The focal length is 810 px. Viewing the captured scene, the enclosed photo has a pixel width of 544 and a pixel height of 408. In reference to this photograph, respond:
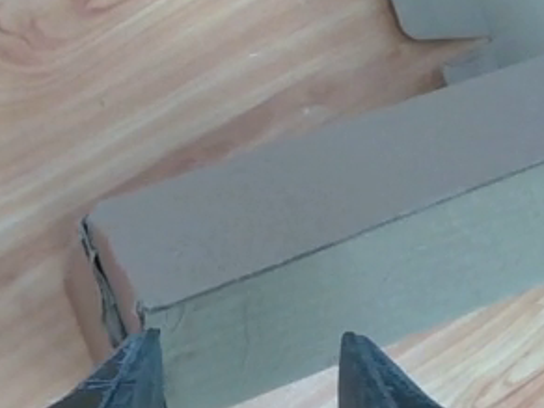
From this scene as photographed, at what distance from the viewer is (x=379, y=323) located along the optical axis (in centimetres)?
22.9

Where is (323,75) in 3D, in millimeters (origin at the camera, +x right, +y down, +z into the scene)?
(27, -68, 437)

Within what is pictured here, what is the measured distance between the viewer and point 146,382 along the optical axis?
12.3 cm

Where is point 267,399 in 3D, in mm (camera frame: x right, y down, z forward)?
(-2, 98, 399)

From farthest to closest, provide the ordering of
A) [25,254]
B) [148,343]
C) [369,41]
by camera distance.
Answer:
[369,41] > [25,254] > [148,343]

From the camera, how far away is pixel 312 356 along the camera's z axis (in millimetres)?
224

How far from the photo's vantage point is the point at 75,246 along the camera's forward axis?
0.39 meters

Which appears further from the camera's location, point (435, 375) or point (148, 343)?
point (435, 375)

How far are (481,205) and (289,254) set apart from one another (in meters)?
0.07

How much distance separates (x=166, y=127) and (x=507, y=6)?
21.4 centimetres

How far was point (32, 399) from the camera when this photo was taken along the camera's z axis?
368mm

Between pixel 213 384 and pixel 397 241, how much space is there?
0.216 ft

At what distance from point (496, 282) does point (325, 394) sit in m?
0.19

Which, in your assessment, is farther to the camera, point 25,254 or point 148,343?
point 25,254

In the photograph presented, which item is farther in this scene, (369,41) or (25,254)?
(369,41)

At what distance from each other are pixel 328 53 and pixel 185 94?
0.08 m

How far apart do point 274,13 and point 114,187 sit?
12.8 cm

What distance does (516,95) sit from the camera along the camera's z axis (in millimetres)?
256

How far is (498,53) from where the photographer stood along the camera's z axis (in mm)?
468

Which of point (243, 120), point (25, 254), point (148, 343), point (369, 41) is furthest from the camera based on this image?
point (369, 41)

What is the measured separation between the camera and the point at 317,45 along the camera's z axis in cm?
44.0

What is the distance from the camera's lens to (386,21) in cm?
45.4

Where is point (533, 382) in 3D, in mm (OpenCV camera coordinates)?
(145, 99, 443)
